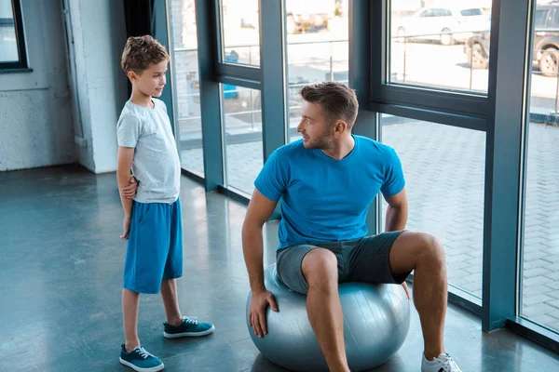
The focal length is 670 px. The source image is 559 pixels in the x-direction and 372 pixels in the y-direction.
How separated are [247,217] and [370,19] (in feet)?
4.91

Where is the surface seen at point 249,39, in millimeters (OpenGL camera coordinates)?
(-213, 1032, -4719)

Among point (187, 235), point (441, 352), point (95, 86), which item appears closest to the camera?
point (441, 352)

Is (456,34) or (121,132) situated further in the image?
(456,34)

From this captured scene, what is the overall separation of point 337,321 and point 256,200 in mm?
524

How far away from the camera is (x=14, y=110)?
6.23 meters

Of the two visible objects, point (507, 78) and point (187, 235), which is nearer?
point (507, 78)

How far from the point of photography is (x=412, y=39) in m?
3.27

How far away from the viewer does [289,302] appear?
2.37m

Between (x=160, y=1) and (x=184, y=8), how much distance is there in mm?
324

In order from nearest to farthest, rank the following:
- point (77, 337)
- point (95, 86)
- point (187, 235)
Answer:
point (77, 337)
point (187, 235)
point (95, 86)

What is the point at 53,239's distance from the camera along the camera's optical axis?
4.21m

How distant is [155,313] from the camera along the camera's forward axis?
3111 millimetres

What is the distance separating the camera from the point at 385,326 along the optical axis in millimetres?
2373

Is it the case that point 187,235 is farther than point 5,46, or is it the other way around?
point 5,46

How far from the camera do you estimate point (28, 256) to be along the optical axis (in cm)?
391

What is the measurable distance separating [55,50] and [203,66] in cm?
201

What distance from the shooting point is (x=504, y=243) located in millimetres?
2727

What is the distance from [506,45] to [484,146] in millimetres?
582

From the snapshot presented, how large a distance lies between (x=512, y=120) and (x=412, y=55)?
0.79 m

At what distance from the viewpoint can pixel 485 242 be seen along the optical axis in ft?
8.92

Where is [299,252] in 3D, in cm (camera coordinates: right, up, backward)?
(7, -23, -233)

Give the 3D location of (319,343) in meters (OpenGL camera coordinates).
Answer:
(0.13, -0.52, -2.22)
